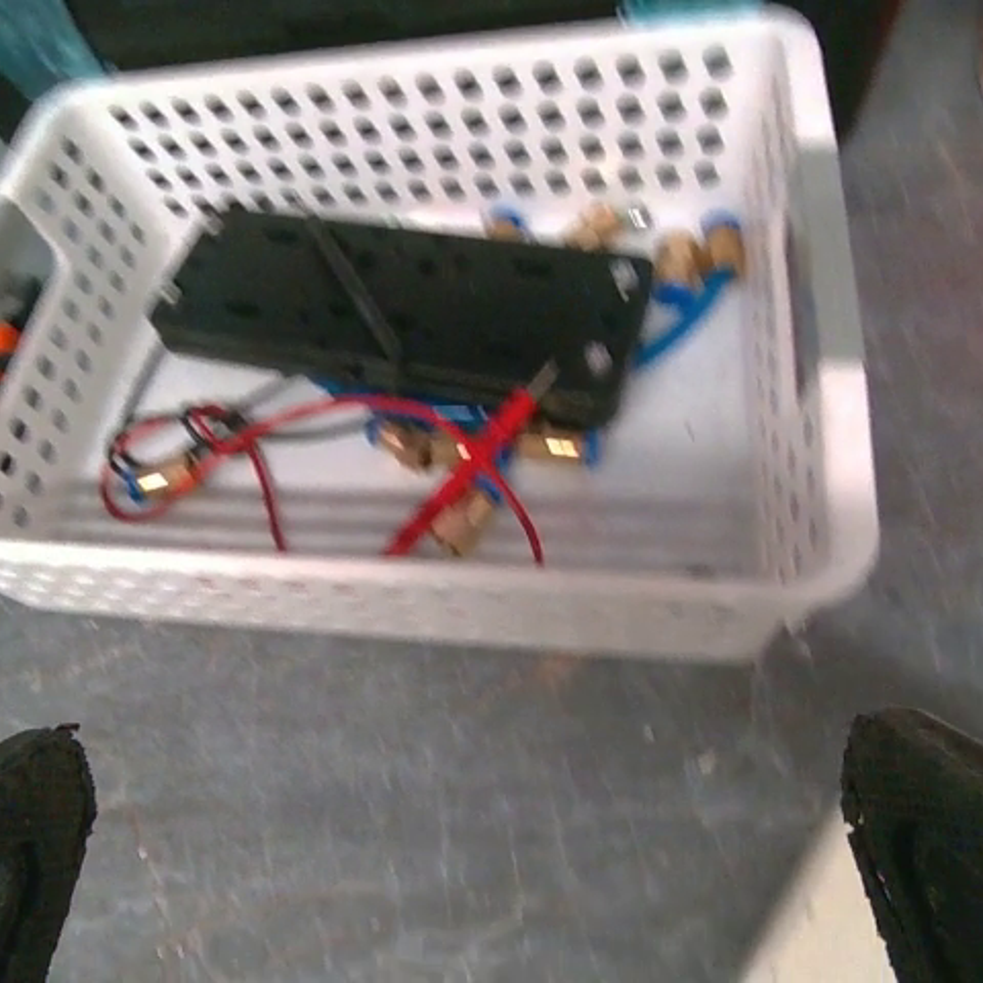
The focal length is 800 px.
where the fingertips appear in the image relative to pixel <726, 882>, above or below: above
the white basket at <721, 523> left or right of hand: right
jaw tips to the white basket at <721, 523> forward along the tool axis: 0.164 m
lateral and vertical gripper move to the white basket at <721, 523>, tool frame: right: 0.092 m; down: 0.058 m
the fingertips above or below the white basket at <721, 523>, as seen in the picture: below
